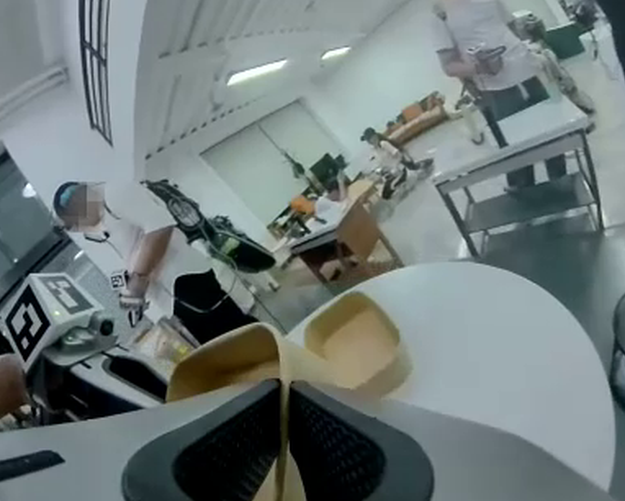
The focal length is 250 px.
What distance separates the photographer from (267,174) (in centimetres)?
468.9

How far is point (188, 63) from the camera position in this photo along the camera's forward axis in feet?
6.994

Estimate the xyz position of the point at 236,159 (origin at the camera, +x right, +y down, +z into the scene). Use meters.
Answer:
(-1.391, -1.712, 4.344)

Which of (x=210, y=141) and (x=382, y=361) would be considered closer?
(x=382, y=361)

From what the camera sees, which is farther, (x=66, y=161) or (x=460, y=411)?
(x=66, y=161)

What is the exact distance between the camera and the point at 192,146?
3.789 metres

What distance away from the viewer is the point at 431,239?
2089mm

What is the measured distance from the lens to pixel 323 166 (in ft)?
17.071

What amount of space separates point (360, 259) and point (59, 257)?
12.930 ft

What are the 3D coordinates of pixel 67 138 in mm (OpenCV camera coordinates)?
(-3566, -1753, 2501)

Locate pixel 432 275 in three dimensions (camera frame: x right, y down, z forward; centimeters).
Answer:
(18.9, 3.8, 37.2)

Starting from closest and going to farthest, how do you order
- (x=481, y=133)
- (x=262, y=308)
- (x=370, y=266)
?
(x=481, y=133), (x=370, y=266), (x=262, y=308)

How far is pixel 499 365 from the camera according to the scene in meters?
0.196

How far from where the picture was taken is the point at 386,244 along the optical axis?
194.6 cm

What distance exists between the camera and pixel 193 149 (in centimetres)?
379.8

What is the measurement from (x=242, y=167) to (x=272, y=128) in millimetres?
1242

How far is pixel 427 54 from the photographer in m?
4.107

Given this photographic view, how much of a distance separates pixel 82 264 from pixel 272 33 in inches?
162.93

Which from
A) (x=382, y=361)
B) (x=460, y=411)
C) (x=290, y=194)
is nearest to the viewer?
(x=460, y=411)

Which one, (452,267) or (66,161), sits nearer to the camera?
(452,267)

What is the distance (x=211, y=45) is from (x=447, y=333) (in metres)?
3.232

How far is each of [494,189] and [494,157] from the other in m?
1.422

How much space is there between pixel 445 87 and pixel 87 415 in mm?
6307
